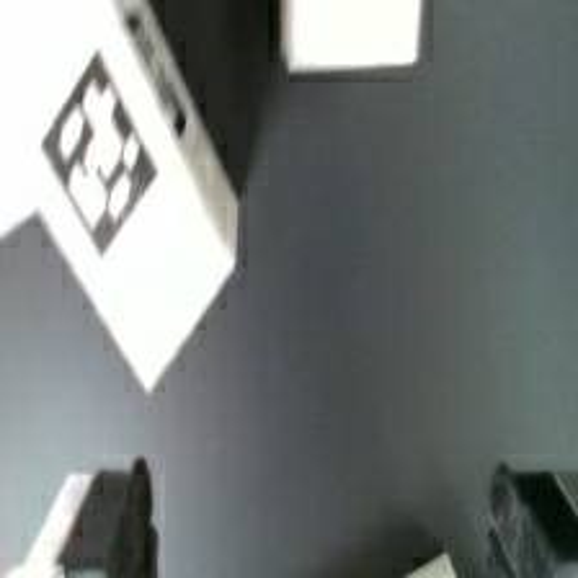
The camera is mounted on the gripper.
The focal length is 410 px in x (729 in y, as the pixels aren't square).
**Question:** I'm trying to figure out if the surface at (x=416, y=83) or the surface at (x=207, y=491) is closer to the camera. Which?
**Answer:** the surface at (x=416, y=83)

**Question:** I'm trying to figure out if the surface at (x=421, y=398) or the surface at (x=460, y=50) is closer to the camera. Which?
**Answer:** the surface at (x=460, y=50)

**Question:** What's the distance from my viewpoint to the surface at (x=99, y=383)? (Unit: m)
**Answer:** 0.142 m

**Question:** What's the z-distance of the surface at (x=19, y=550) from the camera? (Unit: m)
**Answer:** 0.153 m

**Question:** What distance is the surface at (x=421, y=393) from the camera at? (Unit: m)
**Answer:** 0.155 m

